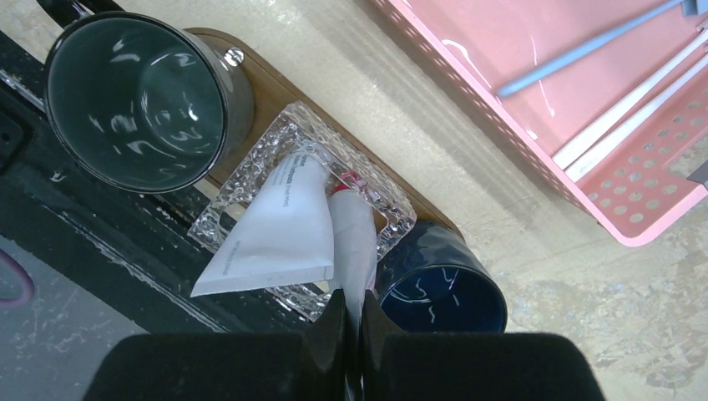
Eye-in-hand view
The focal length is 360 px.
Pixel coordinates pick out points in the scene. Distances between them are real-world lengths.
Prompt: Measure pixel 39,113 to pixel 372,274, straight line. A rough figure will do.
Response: 32 cm

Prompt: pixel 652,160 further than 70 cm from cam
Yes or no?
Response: No

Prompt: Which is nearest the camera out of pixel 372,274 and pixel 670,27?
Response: Pixel 372,274

